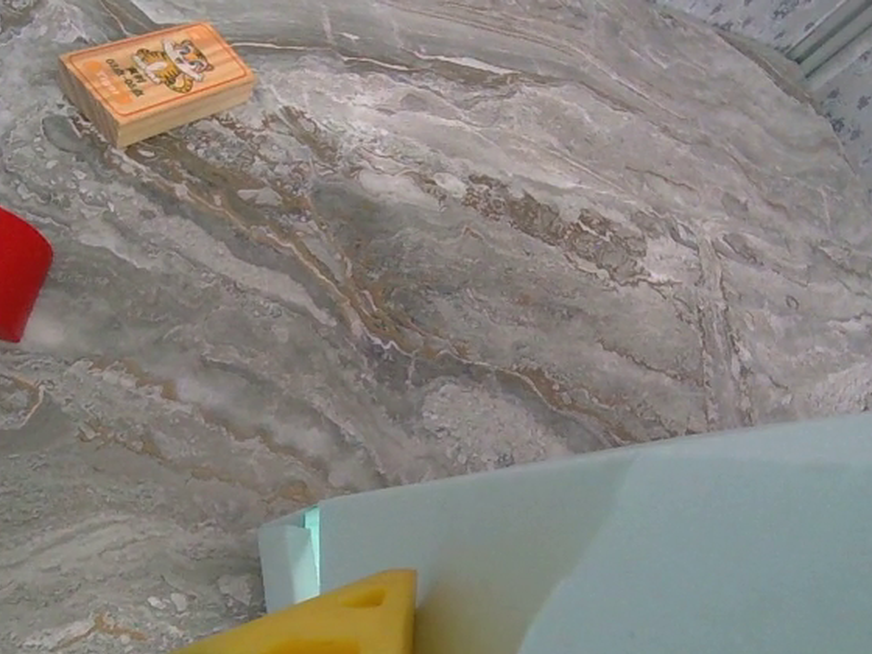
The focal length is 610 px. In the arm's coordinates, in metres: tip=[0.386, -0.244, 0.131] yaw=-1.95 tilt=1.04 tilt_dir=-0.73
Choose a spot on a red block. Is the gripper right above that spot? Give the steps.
Red block: pixel (2, 257)
Going straight down, the gripper lands at: (466, 604)
Error right in the image ≈ -0.094 m
Error up in the image ≈ 0.094 m
Image right, in the arm's axes = (cos(yaw), sin(yaw)) = (cos(-1.95), sin(-1.95)) = (-0.370, -0.929)
Image up, in the arm's axes = (-sin(yaw), cos(yaw)) = (0.929, -0.370)
Move = error right · image right + error up · image up = -0.094 · (-0.370, -0.929) + 0.094 · (0.929, -0.370) = (0.122, 0.053) m
Target = tip + move = (0.386, -0.244) + (0.122, 0.053) = (0.508, -0.191) m
Length of the move = √(0.122² + 0.053²) = 0.133 m
Lined up (within 0.02 m)? 0.133 ≥ 0.02, so no
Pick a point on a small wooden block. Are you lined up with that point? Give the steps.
Small wooden block: pixel (140, 86)
Going straight down, the gripper lands at: (466, 604)
Error right in the image ≈ -0.078 m
Error up in the image ≈ 0.174 m
Image right, in the arm's axes = (cos(yaw), sin(yaw)) = (cos(-1.95), sin(-1.95)) = (-0.370, -0.929)
Image up, in the arm's axes = (-sin(yaw), cos(yaw)) = (0.929, -0.370)
Move = error right · image right + error up · image up = -0.078 · (-0.370, -0.929) + 0.174 · (0.929, -0.370) = (0.191, 0.008) m
Target = tip + move = (0.386, -0.244) + (0.191, 0.008) = (0.577, -0.236) m
Length of the move = √(0.191² + 0.008²) = 0.191 m
Lined up (within 0.02 m)? 0.191 ≥ 0.02, so no
